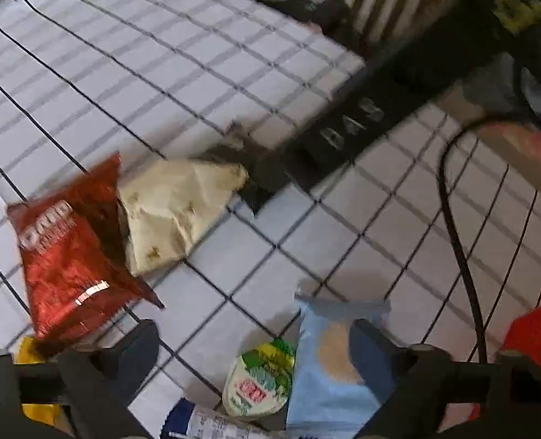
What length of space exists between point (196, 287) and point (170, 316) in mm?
24

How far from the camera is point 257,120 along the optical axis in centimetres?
31.7

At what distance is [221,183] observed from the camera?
0.737ft

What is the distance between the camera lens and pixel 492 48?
103mm

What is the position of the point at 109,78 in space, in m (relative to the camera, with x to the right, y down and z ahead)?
(-0.139, -0.124, 0.322)

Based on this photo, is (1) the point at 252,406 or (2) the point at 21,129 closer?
(1) the point at 252,406

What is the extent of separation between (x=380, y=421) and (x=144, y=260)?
0.168m

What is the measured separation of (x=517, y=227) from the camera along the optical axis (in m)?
0.307

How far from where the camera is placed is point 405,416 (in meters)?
0.067

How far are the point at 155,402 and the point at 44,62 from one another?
1.039 ft

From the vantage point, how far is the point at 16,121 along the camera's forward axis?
0.286 m

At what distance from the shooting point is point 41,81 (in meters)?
0.312

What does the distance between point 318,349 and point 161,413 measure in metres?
0.095

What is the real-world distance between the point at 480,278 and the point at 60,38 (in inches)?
17.18

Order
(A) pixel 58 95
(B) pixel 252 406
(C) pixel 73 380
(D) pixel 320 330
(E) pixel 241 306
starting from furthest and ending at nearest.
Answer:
(A) pixel 58 95 > (E) pixel 241 306 > (D) pixel 320 330 > (B) pixel 252 406 > (C) pixel 73 380

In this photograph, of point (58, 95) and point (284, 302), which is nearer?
point (284, 302)

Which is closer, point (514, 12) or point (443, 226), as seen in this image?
point (514, 12)

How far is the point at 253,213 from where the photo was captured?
0.257 metres

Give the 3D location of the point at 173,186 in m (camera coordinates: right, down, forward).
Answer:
(-0.052, -0.018, 0.216)

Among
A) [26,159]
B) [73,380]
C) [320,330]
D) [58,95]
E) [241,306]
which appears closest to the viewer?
[73,380]

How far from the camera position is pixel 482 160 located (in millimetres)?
338

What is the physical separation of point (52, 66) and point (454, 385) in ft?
1.273

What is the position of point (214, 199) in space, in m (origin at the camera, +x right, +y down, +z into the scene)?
(-0.031, -0.012, 0.228)
